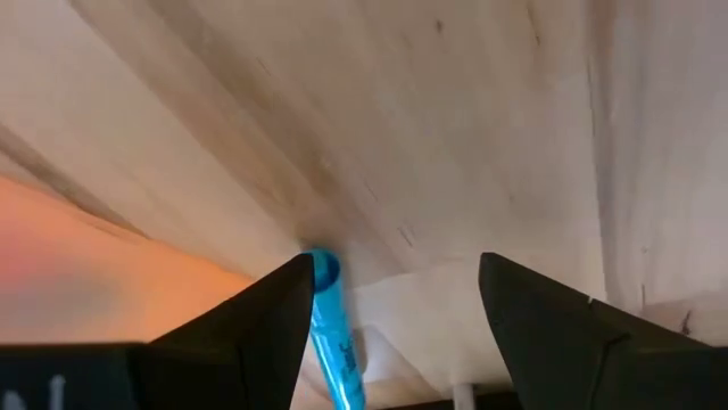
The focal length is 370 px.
### Would you say the blue marker at (x=331, y=330) sits under 3.5 in away from the camera? Write 1 for yes and 0 for no.
0

### dist the blue marker at (x=331, y=330) to the spot at pixel (x=108, y=115)?
Approximately 3.9 in

### Estimate the distance from the camera to the spot at pixel (x=108, y=115).
Approximately 3.7 in

### Estimate how far from the lens the spot at pixel (x=638, y=294) is.
Approximately 5.8 in

### From where this photo was taken, how far away is the spot at pixel (x=131, y=183)?
Approximately 4.3 in

